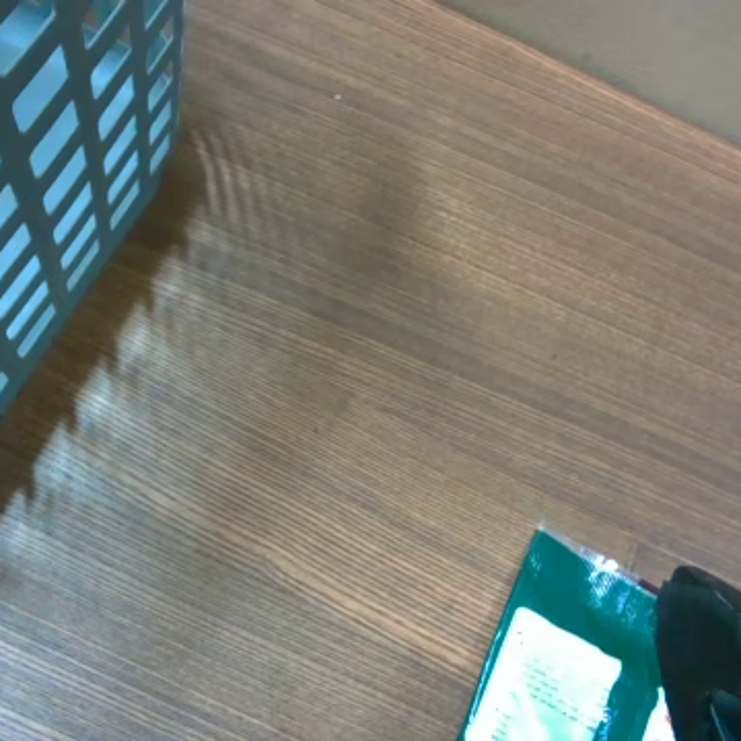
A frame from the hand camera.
(1) With 0.3 m more along my pointing direction, would I still be short of the green packet? True or false?
Solution: False
(2) lateral delta fingertips to the green packet
Use meters.
Solution: right 0.115
(3) how far up or down should you move the gripper, in its own frame, to line up on the green packet? Use meters.
Solution: down 0.186
